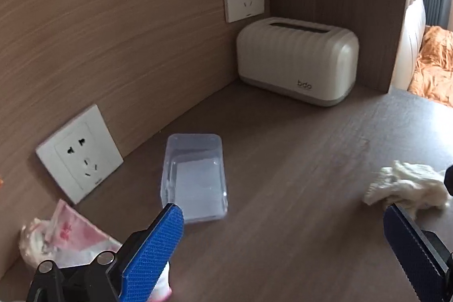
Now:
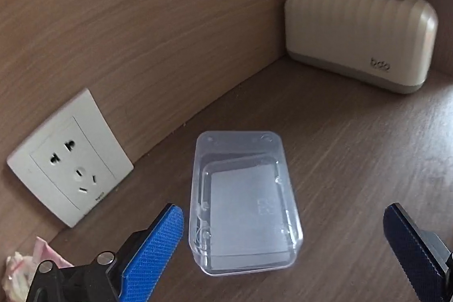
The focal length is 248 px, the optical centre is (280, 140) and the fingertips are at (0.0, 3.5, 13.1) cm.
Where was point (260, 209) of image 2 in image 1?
[207, 185]
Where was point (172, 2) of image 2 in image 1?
[152, 43]
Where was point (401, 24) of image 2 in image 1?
[318, 53]
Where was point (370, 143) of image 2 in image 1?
[289, 143]
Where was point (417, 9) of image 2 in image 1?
[333, 40]
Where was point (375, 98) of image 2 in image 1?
[302, 110]
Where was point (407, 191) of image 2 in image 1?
[311, 175]
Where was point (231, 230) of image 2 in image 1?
[188, 198]
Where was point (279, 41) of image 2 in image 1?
[233, 68]
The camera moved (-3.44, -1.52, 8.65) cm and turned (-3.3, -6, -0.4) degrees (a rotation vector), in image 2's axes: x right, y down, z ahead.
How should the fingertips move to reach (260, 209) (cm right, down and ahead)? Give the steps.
Same point in image 1: (207, 185)
Lens distortion: small
With the camera's turn undone = (207, 185) rotated by (3.3, 6, 0.4) degrees = (235, 169)
Parallax in y = 169 - 209 = -40 px
Pixels from centre = 169 - 140 = 29 px
Depth = (focal length * move down - pixels from centre * move ahead) / parallax = (248 * (-1.52) - 29 * 8.65) / (-40) = (-376.96 - 250.85) / (-40) = -627.81 / (-40) = 15.7 cm
Right of the camera ~ -1.3 cm
Down from the camera ~ 4.6 cm
From the fingertips = (right, down, depth) - fingertips = (-1.3, 4.6, 15.7) - (0.0, 3.5, 13.1) = (-1.3, 1.1, 2.6) cm
Is that point where the fingertips would close? no
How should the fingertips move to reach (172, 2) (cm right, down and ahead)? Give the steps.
Same point in image 1: (152, 43)
Lens distortion: too large to triangulate
Depth ~ 16.2 cm
Right of the camera ~ -8.7 cm
Down from the camera ~ -11.0 cm
From the fingertips = (right, down, depth) - fingertips = (-8.7, -11.0, 16.2) - (0.0, 3.5, 13.1) = (-8.7, -14.5, 3.1) cm
Is that point where the fingertips would close? no
